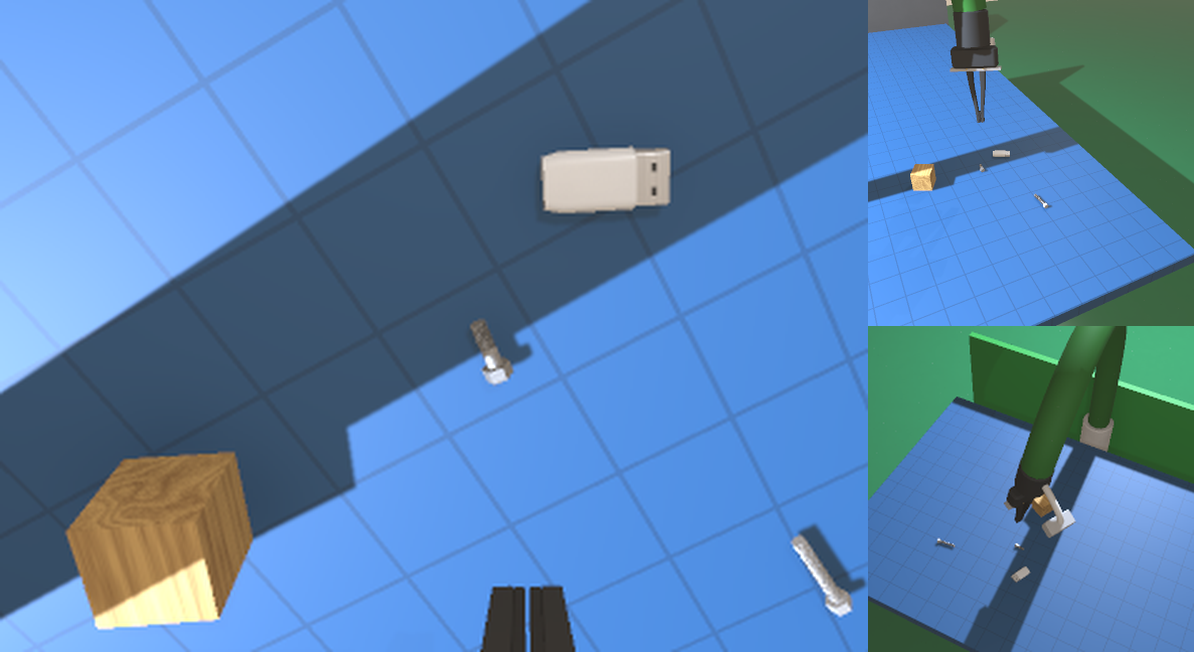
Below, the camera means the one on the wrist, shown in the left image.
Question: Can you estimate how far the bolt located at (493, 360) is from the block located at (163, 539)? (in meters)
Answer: ~0.13 meters

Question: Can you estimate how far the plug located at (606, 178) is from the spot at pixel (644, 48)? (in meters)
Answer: ~0.04 meters

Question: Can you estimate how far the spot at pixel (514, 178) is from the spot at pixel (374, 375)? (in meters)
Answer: ~0.09 meters

